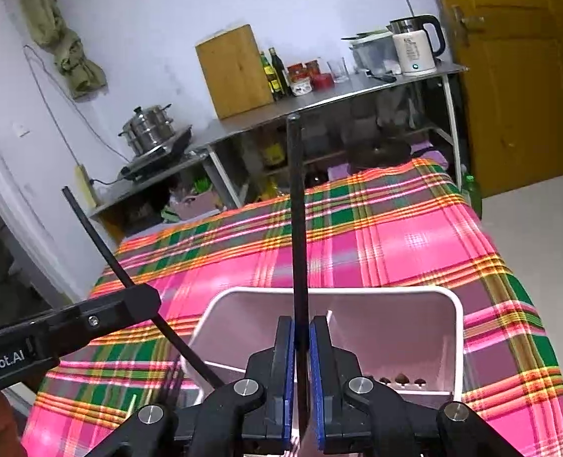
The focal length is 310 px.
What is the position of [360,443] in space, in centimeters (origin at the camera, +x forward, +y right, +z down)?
(6.1, 1.9, 5.3)

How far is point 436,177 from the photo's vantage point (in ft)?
1.467

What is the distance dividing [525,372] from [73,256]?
1.594m

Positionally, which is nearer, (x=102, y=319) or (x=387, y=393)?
(x=387, y=393)

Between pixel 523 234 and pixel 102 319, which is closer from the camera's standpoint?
pixel 102 319

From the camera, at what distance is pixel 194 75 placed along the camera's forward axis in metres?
1.442

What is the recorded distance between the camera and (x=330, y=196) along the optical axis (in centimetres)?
52.6

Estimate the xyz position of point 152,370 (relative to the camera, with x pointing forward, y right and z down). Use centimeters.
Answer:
(34.5, -16.9, 18.0)

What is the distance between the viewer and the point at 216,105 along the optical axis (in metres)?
1.499

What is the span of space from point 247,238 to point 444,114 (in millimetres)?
1207

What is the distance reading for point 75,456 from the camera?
0.840 ft

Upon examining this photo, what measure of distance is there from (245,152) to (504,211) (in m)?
1.326

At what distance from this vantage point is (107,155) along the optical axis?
154.1cm

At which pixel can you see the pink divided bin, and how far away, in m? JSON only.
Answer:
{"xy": [446, 313], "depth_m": 0.131}

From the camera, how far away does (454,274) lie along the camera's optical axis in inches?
11.20

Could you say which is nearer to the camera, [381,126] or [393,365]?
[393,365]

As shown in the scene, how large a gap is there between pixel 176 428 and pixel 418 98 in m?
1.629

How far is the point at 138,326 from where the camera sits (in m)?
0.428
